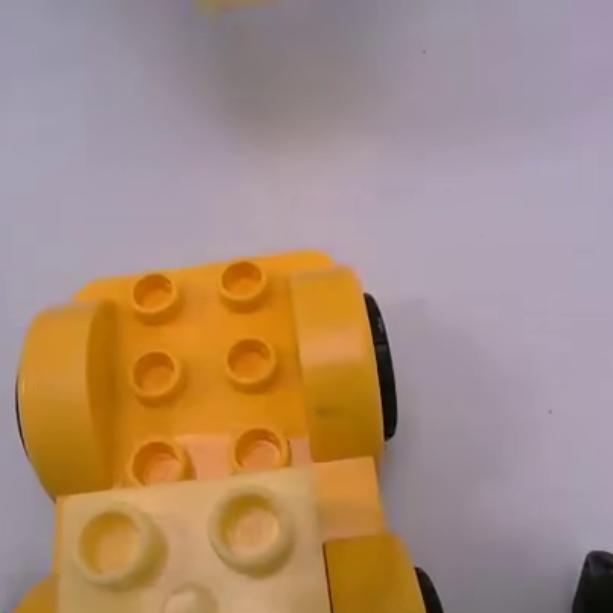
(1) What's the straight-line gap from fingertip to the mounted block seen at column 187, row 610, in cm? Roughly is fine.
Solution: Looks like 3 cm.
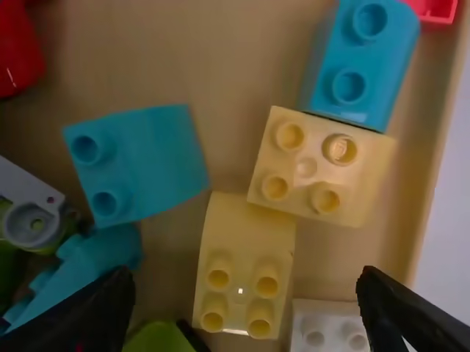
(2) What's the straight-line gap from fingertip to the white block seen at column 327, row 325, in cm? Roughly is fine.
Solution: Looks like 4 cm.
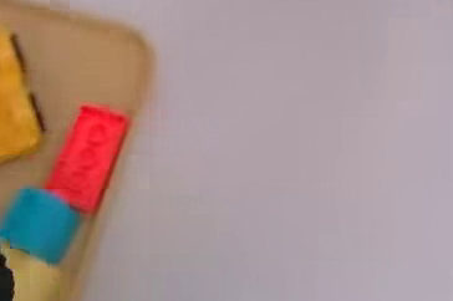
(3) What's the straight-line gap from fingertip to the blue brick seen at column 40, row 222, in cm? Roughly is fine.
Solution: Looks like 21 cm.
